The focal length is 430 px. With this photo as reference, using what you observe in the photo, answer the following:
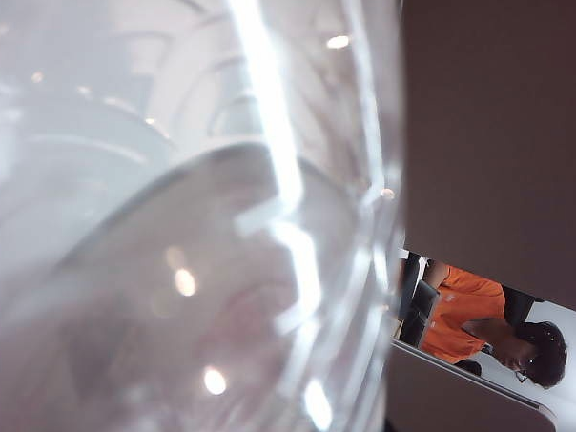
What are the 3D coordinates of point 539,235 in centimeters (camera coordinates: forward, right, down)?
(47.1, 27.4, 2.1)

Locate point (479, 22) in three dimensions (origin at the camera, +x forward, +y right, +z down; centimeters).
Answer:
(40.6, 17.9, -18.1)

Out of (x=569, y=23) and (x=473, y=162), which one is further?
(x=473, y=162)

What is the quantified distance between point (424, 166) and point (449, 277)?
4.421 feet

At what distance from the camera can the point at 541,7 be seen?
372mm

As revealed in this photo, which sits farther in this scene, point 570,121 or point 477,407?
point 477,407

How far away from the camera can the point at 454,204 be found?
0.510m

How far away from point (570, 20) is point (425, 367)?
1.678 feet

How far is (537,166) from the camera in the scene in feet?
1.432

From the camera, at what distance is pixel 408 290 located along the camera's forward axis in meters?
0.917

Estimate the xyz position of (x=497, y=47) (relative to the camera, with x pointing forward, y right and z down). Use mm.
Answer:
(407, 197, -158)

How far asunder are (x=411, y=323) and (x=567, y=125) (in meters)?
0.868

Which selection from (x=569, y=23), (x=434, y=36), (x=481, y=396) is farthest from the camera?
(x=481, y=396)

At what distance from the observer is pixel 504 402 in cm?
61.8

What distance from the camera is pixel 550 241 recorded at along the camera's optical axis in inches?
18.38

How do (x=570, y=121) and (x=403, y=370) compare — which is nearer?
(x=570, y=121)

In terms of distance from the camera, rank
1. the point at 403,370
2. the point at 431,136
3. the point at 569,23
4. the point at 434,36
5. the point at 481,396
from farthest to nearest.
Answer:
1. the point at 403,370
2. the point at 481,396
3. the point at 431,136
4. the point at 434,36
5. the point at 569,23

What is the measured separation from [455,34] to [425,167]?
5.76 inches

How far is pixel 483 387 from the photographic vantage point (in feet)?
2.078

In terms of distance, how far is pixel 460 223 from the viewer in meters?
0.519

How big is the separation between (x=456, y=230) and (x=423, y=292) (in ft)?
2.447

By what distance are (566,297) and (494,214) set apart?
126mm

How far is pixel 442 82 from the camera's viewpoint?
450mm
